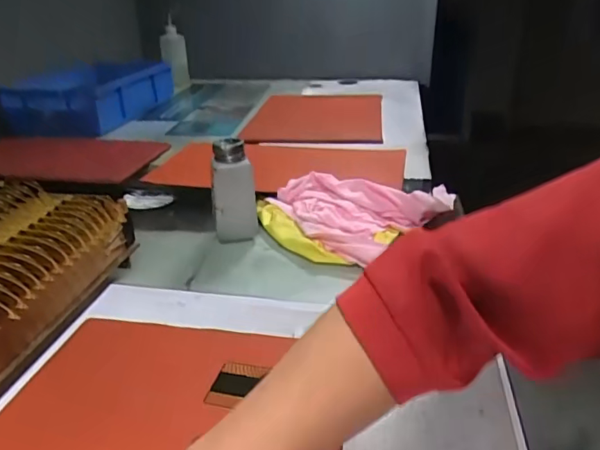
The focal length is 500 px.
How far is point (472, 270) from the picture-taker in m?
0.277

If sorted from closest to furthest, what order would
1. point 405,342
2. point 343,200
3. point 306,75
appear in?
point 405,342 → point 343,200 → point 306,75

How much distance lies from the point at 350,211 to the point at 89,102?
67.3cm

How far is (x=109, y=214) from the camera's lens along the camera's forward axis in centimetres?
54.1

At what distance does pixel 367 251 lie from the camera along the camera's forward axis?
1.939 feet

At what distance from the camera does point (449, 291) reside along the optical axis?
0.933 ft

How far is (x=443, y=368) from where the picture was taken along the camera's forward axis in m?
0.300

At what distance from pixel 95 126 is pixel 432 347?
39.24 inches

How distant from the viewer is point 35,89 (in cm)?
104.0

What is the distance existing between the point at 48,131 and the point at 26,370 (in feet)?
2.744

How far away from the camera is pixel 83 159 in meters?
0.981

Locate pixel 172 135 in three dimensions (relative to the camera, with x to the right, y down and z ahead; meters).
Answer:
(-0.270, -0.190, 1.051)

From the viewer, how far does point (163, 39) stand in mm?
1646

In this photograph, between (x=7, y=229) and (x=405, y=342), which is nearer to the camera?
(x=405, y=342)

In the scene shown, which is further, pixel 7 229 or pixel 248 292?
pixel 248 292

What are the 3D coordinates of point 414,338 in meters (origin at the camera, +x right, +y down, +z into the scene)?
(0.065, 0.064, 0.288)

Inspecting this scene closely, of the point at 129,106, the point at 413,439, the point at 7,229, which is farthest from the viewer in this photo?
the point at 129,106

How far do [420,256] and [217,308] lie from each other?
0.293 meters

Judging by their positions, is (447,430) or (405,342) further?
(447,430)

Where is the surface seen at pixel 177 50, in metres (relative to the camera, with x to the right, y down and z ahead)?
(-0.417, -0.598, 1.688)

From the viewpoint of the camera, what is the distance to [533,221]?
25.9 centimetres

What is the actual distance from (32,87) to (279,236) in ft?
2.378

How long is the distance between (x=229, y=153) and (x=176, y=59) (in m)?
1.306
